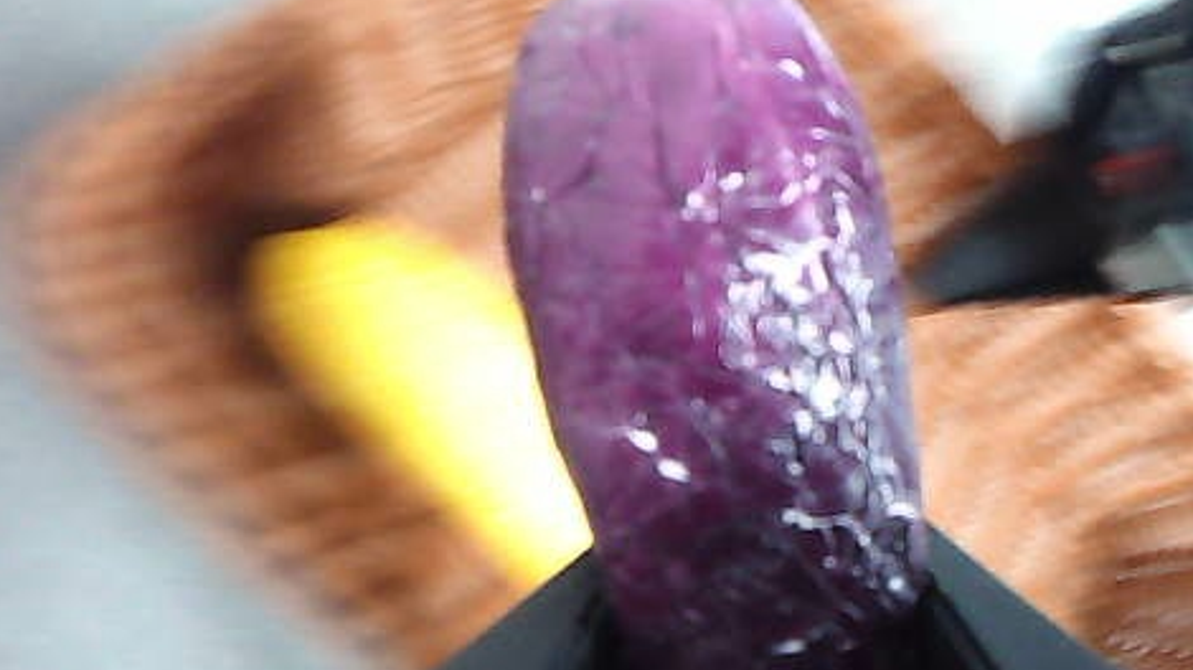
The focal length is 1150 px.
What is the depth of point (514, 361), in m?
0.302
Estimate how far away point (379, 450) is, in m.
0.294
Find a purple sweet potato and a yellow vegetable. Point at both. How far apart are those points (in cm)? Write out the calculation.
Purple sweet potato: pixel (696, 209), depth ≈ 8.9 cm
Yellow vegetable: pixel (392, 331), depth ≈ 28.9 cm
Difference in the image plane ≈ 9.0 cm
Depth difference = 28.9 - 8.9 = 20.0 cm
Total distance = sqrt(difference in the image plane^2 + depth difference^2) = sqrt(9.0^2 + 20.0^2) = 21.9 cm
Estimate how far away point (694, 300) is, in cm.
8.9
